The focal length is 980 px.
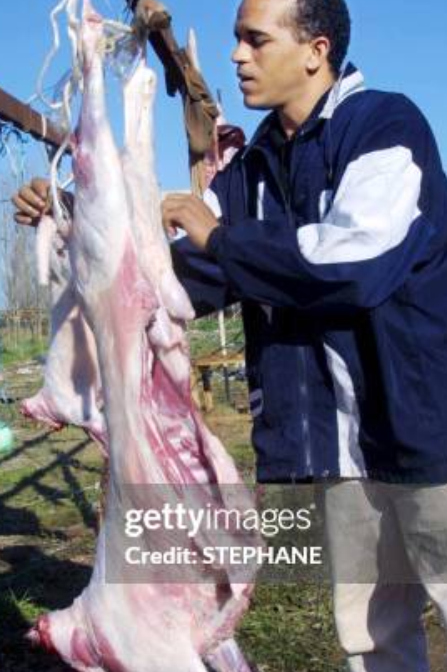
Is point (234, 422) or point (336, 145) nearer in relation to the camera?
point (336, 145)

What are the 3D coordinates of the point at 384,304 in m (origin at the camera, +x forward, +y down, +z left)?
(2.42, -0.08, -0.39)

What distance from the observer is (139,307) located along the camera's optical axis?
8.04 ft

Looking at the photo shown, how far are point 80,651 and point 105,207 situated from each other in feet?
3.90

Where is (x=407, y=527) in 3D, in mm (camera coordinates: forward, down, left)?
(2554, 496, -476)

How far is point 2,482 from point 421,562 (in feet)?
22.2

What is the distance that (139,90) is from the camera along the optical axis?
245 cm

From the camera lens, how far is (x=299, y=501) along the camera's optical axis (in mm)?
6779

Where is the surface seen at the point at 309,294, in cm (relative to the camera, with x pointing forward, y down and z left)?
(229, -10, -20)

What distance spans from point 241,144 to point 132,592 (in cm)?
170

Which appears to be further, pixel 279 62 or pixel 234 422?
pixel 234 422

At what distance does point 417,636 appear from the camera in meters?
2.84

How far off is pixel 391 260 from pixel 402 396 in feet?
1.15

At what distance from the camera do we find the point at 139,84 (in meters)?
2.44

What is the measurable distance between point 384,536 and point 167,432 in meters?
0.68

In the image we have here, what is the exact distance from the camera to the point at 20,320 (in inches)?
1101

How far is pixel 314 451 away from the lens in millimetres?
2592

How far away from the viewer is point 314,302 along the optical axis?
2299 mm

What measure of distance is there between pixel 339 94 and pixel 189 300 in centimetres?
66

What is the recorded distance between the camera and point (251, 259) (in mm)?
2311
